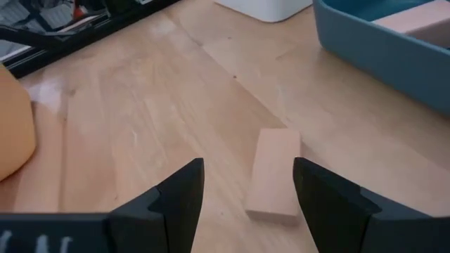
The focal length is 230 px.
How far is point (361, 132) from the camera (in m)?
0.156
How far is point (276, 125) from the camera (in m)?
0.179
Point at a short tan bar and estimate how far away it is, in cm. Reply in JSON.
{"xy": [275, 174], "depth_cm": 14.2}
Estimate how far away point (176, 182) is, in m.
0.077
